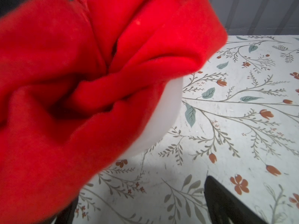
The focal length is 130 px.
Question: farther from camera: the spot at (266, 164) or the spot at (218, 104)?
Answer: The spot at (218, 104).

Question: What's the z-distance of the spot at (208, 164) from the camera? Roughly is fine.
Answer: Roughly 15cm.

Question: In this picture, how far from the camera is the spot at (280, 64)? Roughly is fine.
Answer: Roughly 24cm.

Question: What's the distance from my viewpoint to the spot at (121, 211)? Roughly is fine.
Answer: Roughly 12cm.

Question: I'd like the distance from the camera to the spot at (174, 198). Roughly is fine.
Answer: Roughly 13cm.

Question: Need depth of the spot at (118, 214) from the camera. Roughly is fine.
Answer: Roughly 12cm.

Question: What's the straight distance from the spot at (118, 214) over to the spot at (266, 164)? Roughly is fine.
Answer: Roughly 16cm.

